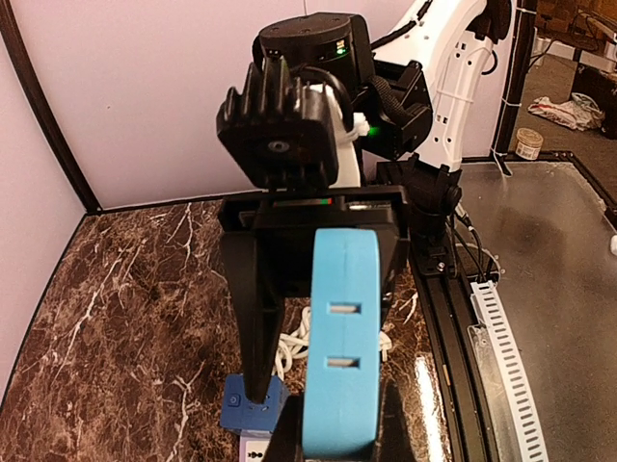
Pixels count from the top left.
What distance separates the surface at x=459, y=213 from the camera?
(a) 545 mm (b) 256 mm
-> (a)
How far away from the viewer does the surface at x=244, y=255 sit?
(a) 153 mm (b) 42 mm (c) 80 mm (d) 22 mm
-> (a)
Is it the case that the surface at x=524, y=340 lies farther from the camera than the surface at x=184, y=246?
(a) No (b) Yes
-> (a)
